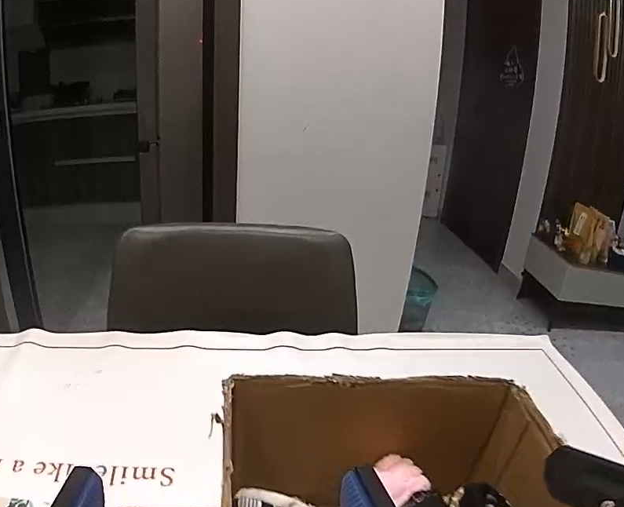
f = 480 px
<question>Estimate the camera's range to the surface at <469, 67>. Measure in feet. Leave out the unit.</question>
<answer>10.9</answer>
<question>Tell me how far into the scene the surface at <52, 23> sits, measured from the camera. Measure in feet. Leave out the unit.</question>
<answer>9.4</answer>
<question>Calculate the distance from the surface at <469, 67> to the surface at <550, 50>. Measure in feet. Leave out the unit.</question>
<answer>3.3</answer>
<question>Is the surface at <508, 67> nearer than 20 feet to the camera or not? Reply YES or NO.</question>
<answer>YES</answer>
<question>So how far away from us is the surface at <619, 323> in this picture (feet)? Leave out the unit.</question>
<answer>8.2</answer>
